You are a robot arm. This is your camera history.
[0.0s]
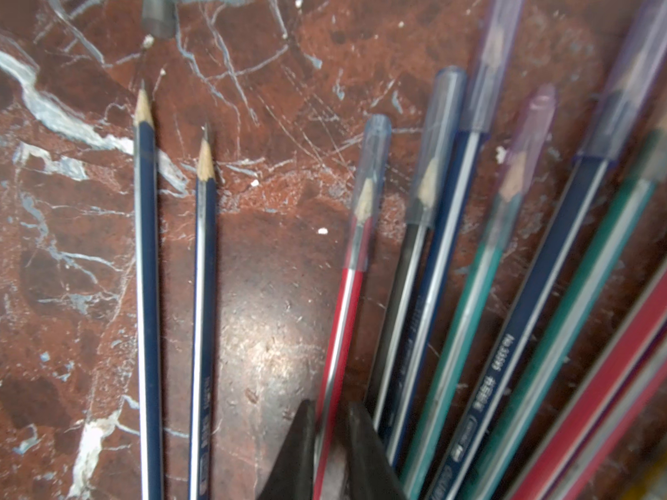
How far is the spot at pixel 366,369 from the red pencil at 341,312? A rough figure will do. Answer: About 1 in.
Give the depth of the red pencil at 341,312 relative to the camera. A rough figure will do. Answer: About 4 in.
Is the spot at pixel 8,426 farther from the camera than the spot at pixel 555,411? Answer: Yes.
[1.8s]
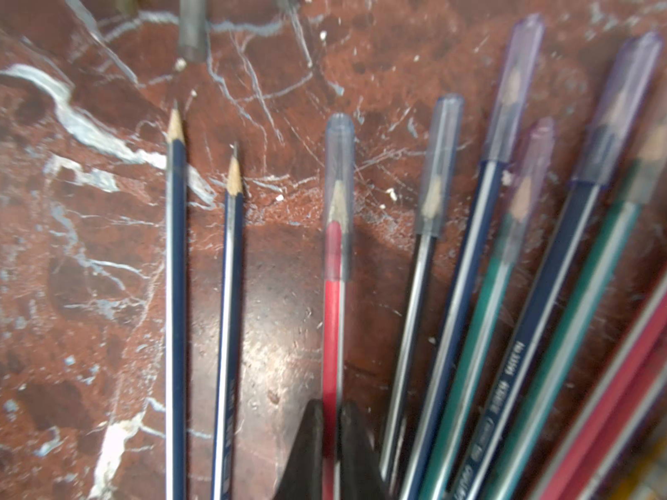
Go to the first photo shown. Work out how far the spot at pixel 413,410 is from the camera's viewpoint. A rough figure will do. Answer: About 4 in.
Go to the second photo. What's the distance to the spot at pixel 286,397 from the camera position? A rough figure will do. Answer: About 4 in.
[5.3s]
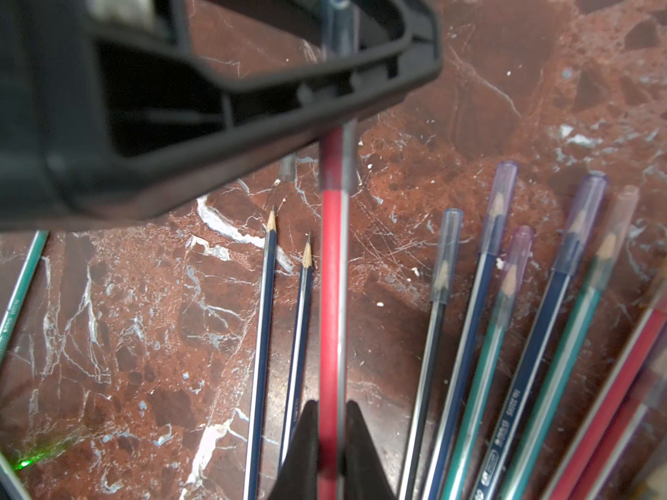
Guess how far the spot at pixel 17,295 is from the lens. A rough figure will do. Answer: About 9 in.
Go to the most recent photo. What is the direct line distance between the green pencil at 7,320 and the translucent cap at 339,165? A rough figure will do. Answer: About 12 in.
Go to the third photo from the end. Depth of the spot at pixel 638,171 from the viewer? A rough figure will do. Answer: About 3 in.
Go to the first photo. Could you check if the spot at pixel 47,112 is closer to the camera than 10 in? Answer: Yes.
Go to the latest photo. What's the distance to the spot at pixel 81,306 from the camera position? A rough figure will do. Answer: About 8 in.
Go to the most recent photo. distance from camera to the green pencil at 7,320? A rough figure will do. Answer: About 9 in.
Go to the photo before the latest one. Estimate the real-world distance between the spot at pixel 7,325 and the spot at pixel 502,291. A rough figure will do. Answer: About 8 in.
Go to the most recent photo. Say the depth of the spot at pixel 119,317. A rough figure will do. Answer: About 8 in.
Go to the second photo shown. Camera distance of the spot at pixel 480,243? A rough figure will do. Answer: About 4 in.
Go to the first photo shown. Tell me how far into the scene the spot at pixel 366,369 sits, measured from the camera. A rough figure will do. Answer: About 4 in.
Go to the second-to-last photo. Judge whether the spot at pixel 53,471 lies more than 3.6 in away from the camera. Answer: Yes.
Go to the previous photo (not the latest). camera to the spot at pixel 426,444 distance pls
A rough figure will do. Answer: About 4 in.
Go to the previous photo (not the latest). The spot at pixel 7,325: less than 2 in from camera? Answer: No.
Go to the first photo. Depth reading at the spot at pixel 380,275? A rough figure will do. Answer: About 4 in.
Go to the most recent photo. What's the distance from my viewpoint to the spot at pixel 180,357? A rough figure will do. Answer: About 7 in.
